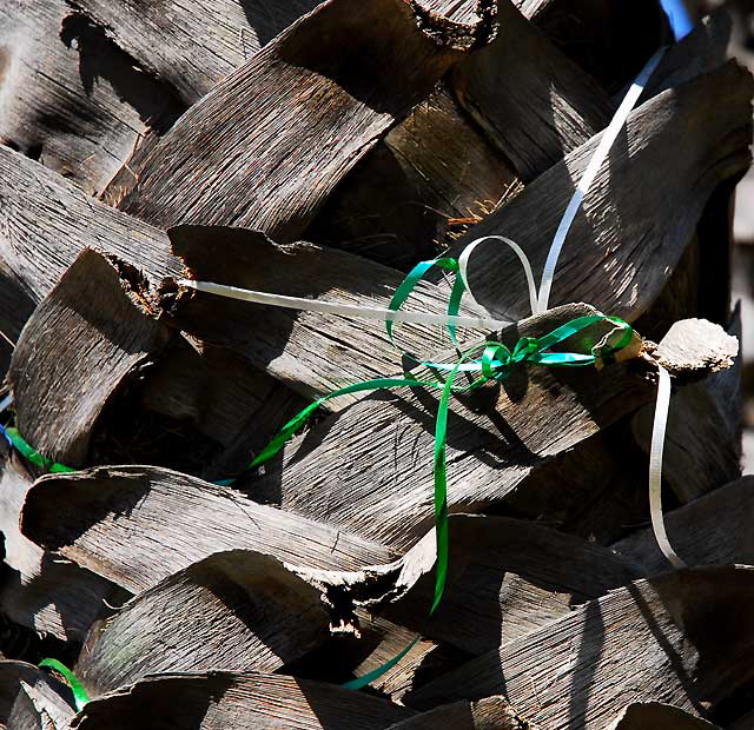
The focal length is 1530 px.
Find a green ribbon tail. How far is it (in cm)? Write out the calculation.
Location: (441, 491)
Opposite edges: (431, 614), (452, 371)
Span in the image = √((452 - 431)² + (614 - 371)²) = 244 px
Real span ≈ 14.0 cm
Depth = focal length · real span / span in the image = 1530 · 14.0 / 244 = 87.8 cm
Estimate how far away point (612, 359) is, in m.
0.883
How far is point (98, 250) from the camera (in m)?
0.940
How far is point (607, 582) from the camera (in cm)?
91.6
